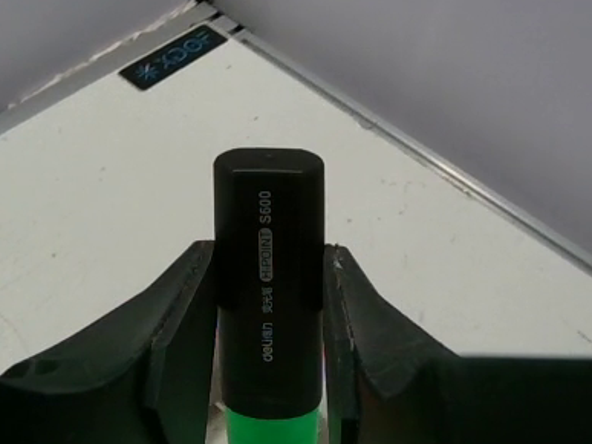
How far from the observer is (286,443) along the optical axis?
0.506ft

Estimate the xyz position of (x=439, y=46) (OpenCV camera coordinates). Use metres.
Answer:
(0.121, -0.147, 0.498)

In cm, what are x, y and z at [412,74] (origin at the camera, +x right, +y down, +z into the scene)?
(10.4, -13.2, 53.2)

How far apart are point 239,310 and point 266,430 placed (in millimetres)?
35

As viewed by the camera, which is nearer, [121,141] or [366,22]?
[121,141]

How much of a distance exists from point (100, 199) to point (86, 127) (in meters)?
0.074

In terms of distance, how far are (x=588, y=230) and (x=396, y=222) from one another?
0.174 metres

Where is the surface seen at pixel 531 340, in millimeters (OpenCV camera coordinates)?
(165, 83, 425)

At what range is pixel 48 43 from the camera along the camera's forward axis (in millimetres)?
499

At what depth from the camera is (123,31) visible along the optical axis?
0.559 meters

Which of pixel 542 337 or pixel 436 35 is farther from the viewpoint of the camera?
pixel 436 35

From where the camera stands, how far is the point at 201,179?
0.467 metres

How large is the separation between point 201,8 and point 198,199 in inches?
10.16

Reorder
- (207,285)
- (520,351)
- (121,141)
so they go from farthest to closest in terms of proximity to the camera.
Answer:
(121,141) → (520,351) → (207,285)

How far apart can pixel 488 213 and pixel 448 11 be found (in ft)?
0.543

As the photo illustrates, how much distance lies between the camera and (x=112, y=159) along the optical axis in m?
0.466

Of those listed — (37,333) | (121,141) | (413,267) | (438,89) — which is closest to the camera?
(37,333)

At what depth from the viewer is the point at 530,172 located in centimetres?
51.4

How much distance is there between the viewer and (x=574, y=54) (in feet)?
1.411

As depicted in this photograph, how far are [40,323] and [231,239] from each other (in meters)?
0.301

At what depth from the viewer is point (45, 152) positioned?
1.514 ft

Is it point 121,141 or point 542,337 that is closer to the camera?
point 542,337

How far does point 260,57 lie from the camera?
0.557 m
